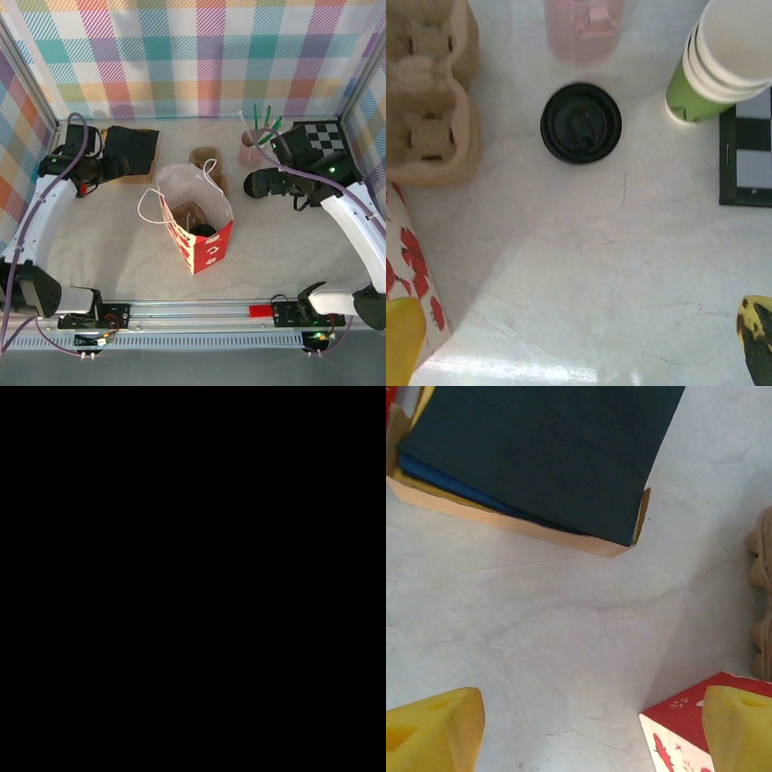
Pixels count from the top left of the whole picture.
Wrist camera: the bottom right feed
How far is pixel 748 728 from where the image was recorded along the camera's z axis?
67mm

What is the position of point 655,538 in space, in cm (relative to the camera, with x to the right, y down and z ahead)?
(8.4, -4.4, 35.8)

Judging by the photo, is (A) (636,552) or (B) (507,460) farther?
(A) (636,552)

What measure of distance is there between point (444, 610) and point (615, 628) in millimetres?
162

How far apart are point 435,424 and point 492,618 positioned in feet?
0.563

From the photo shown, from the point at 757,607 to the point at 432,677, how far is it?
0.354 meters

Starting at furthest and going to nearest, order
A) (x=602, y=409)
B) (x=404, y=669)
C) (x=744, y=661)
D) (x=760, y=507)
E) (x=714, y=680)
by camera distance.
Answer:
1. (x=760, y=507)
2. (x=744, y=661)
3. (x=714, y=680)
4. (x=602, y=409)
5. (x=404, y=669)

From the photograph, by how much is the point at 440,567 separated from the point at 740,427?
15.46 inches

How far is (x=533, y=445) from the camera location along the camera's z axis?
292 mm

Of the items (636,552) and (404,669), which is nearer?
(404,669)

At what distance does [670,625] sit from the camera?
1.145 ft

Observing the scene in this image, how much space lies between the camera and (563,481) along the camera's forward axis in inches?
11.45

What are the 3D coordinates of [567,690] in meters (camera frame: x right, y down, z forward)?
(-0.011, 0.106, 0.312)

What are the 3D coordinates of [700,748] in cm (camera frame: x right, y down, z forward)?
(8.7, 12.1, 23.0)

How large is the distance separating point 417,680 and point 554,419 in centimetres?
25.9

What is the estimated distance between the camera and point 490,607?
0.304 metres

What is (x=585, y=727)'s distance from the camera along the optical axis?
0.312 m

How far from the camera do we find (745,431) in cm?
41.2

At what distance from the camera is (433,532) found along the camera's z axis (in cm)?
29.9

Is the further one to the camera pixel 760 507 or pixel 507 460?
pixel 760 507

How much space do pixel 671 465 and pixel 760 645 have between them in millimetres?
222

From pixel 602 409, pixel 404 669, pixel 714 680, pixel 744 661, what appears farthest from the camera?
pixel 744 661

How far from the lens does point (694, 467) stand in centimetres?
38.4
